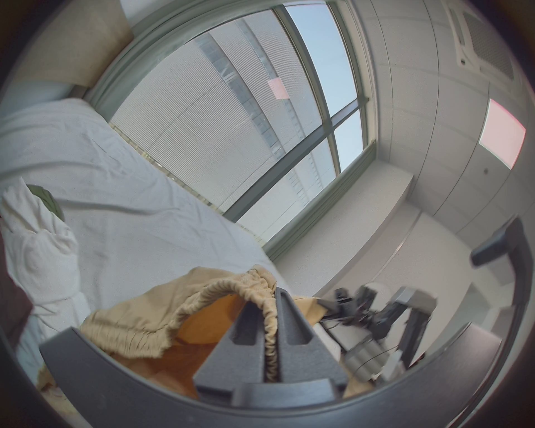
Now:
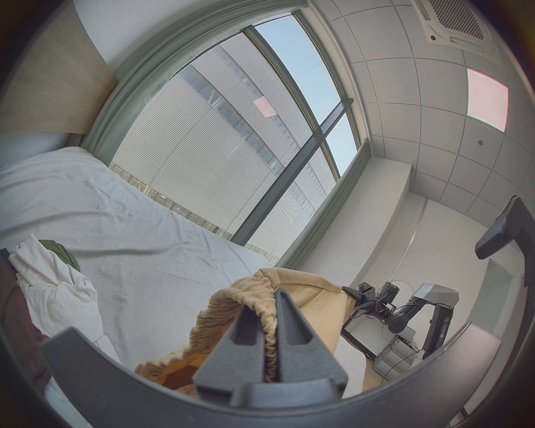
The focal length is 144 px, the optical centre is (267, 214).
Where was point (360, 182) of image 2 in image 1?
[359, 182]
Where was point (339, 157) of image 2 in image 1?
[343, 153]
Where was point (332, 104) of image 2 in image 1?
[348, 100]
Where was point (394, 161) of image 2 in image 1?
[397, 168]
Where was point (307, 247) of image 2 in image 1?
[296, 236]
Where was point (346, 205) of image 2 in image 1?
[341, 202]
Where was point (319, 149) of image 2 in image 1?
[325, 140]
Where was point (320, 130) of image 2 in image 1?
[330, 121]
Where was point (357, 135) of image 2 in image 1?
[366, 134]
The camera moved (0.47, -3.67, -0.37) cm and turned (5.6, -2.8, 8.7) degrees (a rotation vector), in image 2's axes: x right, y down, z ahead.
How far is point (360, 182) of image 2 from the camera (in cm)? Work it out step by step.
Same point in image 1: (359, 182)
Lens distortion: too large to triangulate
Depth ~ 217.7 cm
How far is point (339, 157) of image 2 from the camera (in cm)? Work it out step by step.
Same point in image 1: (343, 153)
Lens distortion: too large to triangulate
Depth ~ 203.1 cm
